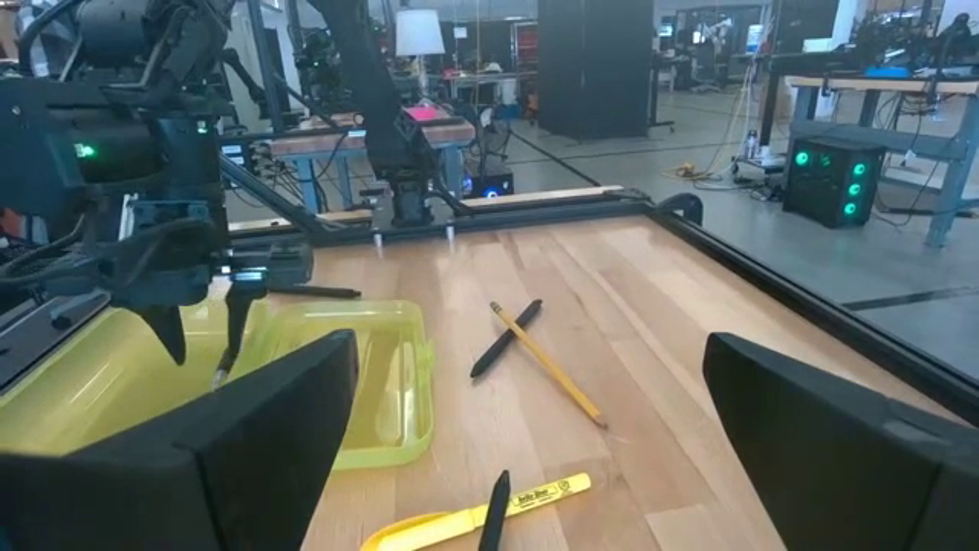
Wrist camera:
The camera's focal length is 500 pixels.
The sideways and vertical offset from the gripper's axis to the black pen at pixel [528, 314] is 3.0 cm to the right and 15.8 cm down.
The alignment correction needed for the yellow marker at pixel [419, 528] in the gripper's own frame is 4.8 cm to the left and 16.9 cm down.
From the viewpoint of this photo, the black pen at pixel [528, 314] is 50.2 cm away.
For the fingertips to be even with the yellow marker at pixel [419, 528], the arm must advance 10.8 cm.
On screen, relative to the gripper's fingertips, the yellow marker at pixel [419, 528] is lower.
